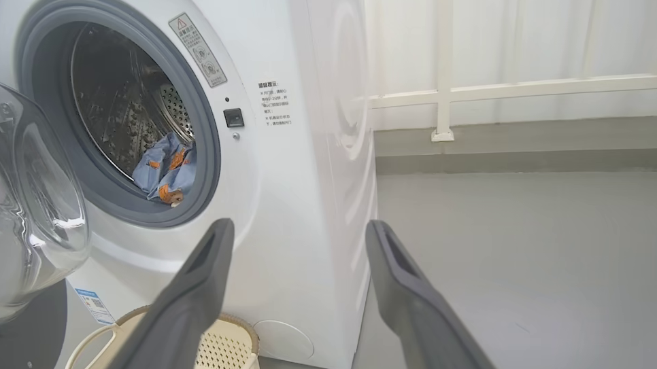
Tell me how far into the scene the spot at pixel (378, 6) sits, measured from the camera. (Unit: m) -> 1.186m.
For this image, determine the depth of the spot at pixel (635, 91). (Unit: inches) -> 46.1in.
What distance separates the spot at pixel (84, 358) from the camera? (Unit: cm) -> 48.5cm.
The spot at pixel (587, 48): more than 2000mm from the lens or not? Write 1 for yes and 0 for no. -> 0
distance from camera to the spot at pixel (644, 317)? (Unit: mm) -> 617mm.
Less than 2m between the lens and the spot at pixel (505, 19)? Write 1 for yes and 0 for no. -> 1
